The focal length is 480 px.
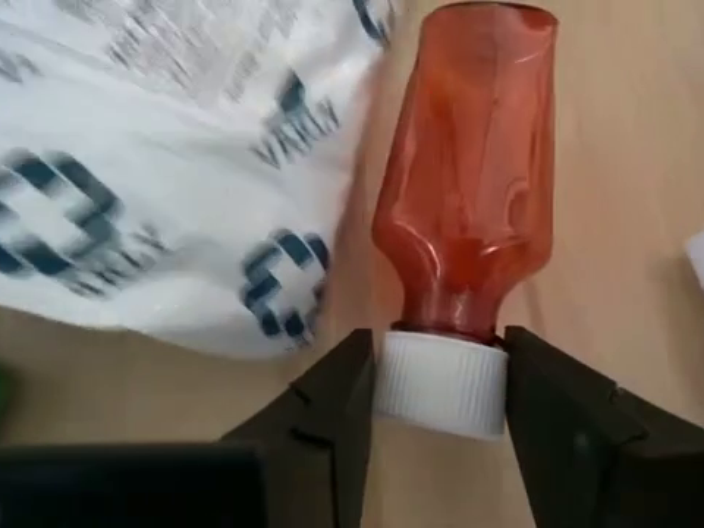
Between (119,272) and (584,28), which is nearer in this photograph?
(119,272)

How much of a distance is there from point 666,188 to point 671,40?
0.059 meters

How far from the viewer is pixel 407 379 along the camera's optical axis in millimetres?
92

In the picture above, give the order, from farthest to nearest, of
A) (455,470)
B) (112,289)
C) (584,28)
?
(584,28) > (455,470) > (112,289)

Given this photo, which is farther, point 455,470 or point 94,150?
point 455,470

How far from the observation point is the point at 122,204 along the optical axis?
9.0cm

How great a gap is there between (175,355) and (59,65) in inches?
2.68

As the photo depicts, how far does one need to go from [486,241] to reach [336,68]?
5.5cm

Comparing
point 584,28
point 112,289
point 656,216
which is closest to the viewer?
point 112,289

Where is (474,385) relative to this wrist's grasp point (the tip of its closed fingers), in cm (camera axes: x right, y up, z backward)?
(0.5, -0.4, 1.9)

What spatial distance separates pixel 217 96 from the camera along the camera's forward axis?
100 mm

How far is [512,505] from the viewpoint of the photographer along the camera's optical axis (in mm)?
114

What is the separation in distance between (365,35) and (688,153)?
110 mm

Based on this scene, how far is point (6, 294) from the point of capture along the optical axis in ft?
0.267

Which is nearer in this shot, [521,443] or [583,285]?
[521,443]

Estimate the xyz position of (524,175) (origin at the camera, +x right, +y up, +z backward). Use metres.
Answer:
(0.036, 0.019, -0.097)

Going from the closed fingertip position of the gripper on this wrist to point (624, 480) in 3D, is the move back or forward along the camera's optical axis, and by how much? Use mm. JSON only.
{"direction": "back", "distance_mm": 53}

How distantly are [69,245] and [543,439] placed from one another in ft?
0.286

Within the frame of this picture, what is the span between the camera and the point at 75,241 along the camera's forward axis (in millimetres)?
86

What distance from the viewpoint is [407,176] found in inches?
4.02

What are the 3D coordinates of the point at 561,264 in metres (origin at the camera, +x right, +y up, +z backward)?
(0.060, 0.000, -0.132)

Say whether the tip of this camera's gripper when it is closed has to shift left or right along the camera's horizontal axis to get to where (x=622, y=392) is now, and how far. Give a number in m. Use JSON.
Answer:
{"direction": "right", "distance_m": 0.022}

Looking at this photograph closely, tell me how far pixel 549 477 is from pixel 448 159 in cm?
6.3

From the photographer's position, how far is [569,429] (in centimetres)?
6.7

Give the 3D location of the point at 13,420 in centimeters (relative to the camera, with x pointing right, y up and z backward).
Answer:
(-7.9, -3.7, -11.7)

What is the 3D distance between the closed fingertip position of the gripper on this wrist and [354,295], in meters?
0.029

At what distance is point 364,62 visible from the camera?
119 mm
